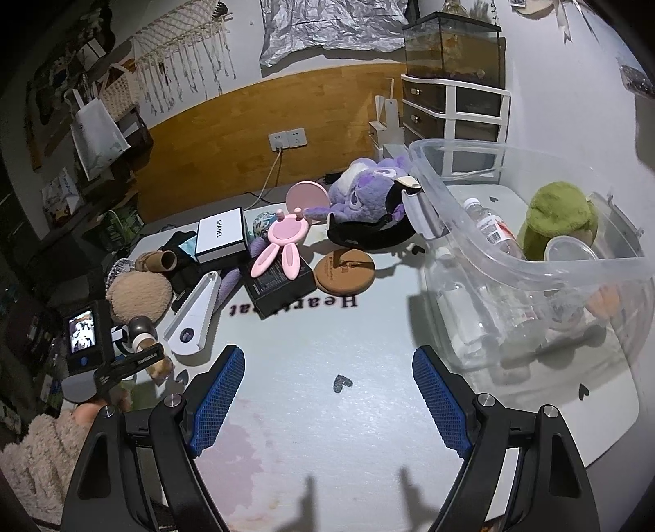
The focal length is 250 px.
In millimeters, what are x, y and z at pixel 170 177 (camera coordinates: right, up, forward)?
(-872, 566, 1093)

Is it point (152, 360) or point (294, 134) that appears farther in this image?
point (294, 134)

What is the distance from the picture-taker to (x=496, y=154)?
280 mm

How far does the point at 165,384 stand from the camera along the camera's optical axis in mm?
327

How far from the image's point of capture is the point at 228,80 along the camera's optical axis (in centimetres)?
78.9

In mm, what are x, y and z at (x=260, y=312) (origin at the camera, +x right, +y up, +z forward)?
(-116, -51, 405)

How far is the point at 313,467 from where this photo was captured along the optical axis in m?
0.233

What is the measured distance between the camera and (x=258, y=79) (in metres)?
0.802

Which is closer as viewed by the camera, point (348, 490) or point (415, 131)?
point (348, 490)

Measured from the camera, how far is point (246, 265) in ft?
1.383

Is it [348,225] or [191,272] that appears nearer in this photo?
[348,225]

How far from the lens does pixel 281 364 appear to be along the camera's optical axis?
335 millimetres

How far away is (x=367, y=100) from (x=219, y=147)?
726 millimetres

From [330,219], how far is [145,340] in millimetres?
373

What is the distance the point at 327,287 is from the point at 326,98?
936mm

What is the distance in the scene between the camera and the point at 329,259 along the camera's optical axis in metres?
0.439
